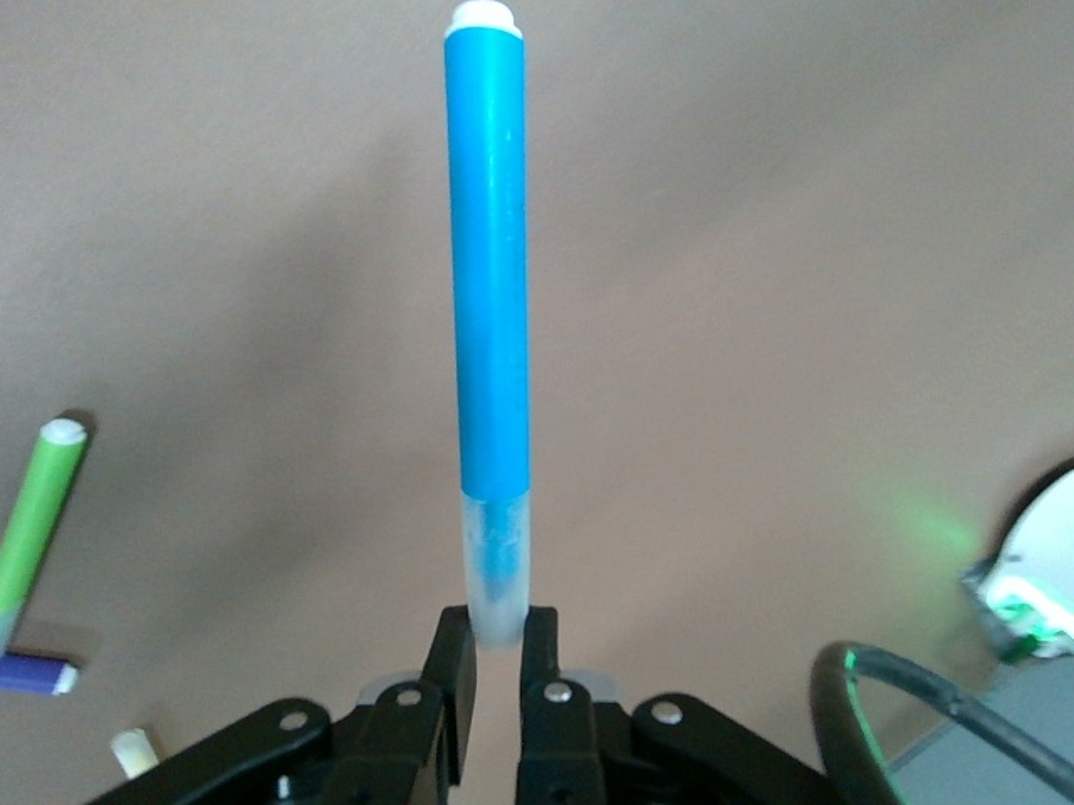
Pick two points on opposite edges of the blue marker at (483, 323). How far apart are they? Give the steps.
Actual size ≈ 1.5 cm
Opposite edges: (456, 324), (529, 323)
Size in the image = √((529 - 456)² + (324 - 323)²) = 73 px
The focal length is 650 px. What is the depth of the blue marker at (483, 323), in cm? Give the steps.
Depth = focal length × actual size / size in the image = 650 × 1.5 / 73 = 13.4 cm
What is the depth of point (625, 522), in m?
0.40
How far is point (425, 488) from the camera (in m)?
0.34
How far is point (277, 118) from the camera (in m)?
0.25
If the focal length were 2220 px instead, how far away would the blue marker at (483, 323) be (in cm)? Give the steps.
Depth = focal length × actual size / size in the image = 2220 × 1.5 / 73 = 45.6 cm
